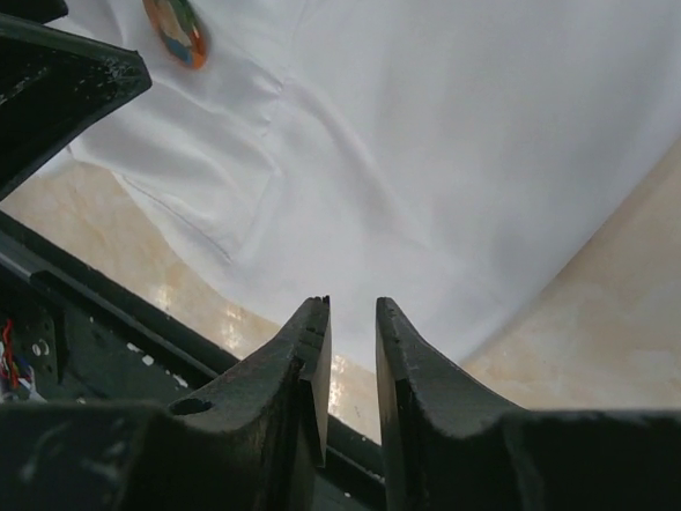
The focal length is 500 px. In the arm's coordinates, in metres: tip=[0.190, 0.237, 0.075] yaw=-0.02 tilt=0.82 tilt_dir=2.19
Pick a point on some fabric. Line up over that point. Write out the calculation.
Fabric: at (432, 106)
Where the gripper would land: (437, 257)
Error right in the image ≈ -0.003 m
Error up in the image ≈ 0.059 m
Image right, in the arm's axes = (cos(yaw), sin(yaw)) = (cos(-0.02), sin(-0.02)) = (1.000, -0.020)
Image up, in the arm's axes = (-sin(yaw), cos(yaw)) = (0.020, 1.000)
Move = error right × image right + error up × image up = -0.003 × (1.000, -0.020) + 0.059 × (0.020, 1.000) = (-0.002, 0.059) m
New position = tip + move = (0.190, 0.237) + (-0.002, 0.059) = (0.188, 0.296) m
Distance to move = √((-0.002)² + 0.059²) = 0.059 m
Lined up to begin with (within 0.02 m)? 0.059 ≥ 0.02, so no
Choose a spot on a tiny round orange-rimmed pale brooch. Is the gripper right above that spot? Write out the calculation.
Tiny round orange-rimmed pale brooch: at (170, 13)
Where the gripper would land: (437, 257)
Error right in the image ≈ -0.129 m
Error up in the image ≈ 0.101 m
Image right, in the arm's axes = (cos(yaw), sin(yaw)) = (cos(-0.02), sin(-0.02)) = (1.000, -0.020)
Image up, in the arm's axes = (-sin(yaw), cos(yaw)) = (0.020, 1.000)
Move = error right × image right + error up × image up = -0.129 × (1.000, -0.020) + 0.101 × (0.020, 1.000) = (-0.127, 0.104) m
New position = tip + move = (0.190, 0.237) + (-0.127, 0.104) = (0.063, 0.341) m
Distance to move = √((-0.127)² + 0.104²) = 0.164 m
Lined up (within 0.02 m)? 0.164 ≥ 0.02, so no
